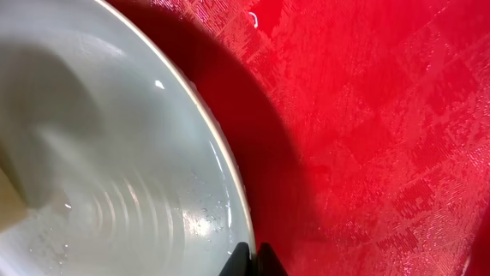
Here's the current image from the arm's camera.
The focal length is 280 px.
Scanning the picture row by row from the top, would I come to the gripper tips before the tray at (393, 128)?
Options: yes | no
no
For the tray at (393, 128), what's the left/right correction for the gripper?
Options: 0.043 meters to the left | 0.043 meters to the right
0.043 meters to the right
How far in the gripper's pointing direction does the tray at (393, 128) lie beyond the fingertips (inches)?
0.3 inches
